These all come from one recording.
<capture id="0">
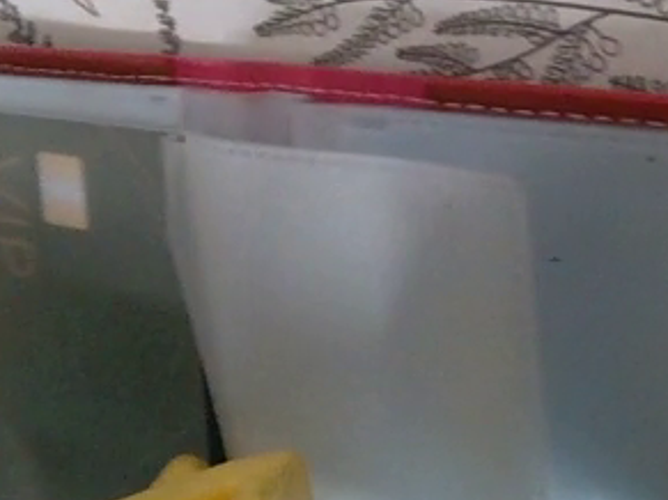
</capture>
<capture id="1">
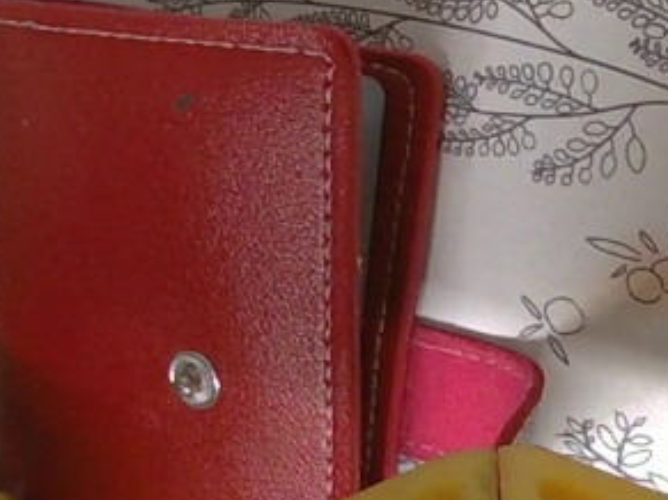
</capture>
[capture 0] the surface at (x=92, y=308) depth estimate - 144 mm.
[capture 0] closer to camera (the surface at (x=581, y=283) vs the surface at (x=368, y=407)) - The surface at (x=581, y=283).
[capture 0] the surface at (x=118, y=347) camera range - 143 mm.
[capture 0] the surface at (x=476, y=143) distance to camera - 100 mm.
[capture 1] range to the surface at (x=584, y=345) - 126 mm.
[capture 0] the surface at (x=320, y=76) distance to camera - 114 mm.
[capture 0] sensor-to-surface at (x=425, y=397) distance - 114 mm.
